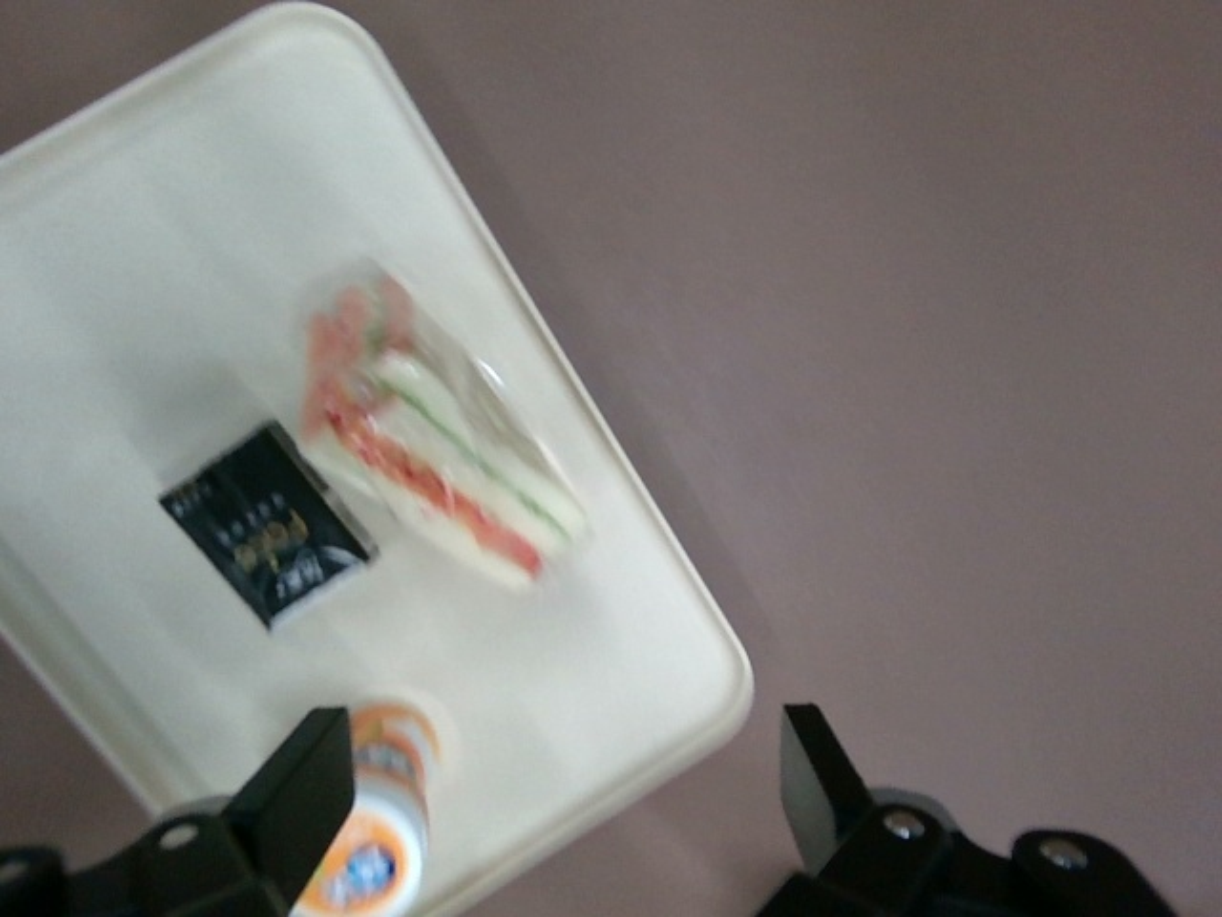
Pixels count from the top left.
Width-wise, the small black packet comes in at 0.055 metres.
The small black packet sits 0.304 metres from the camera.
